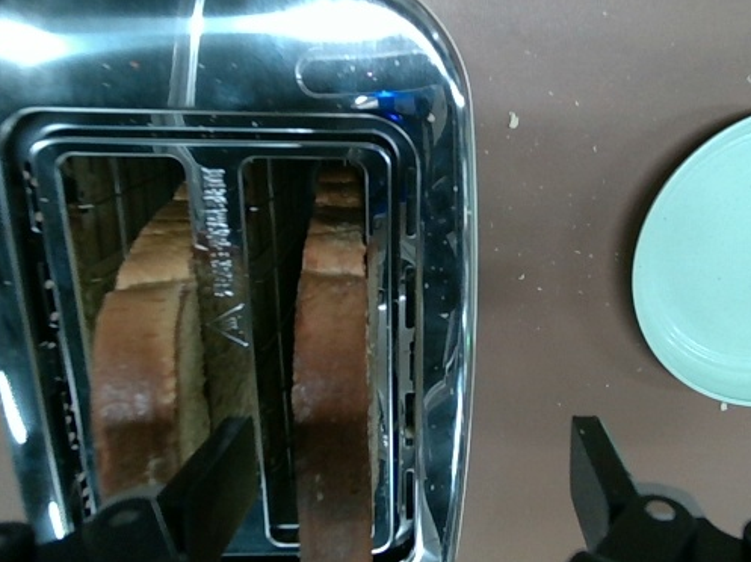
If the end effector wanted to touch the toaster near <154, 68>, how should it shift along each of its own axes? 69 mm left / 101 mm up / 0 mm forward.
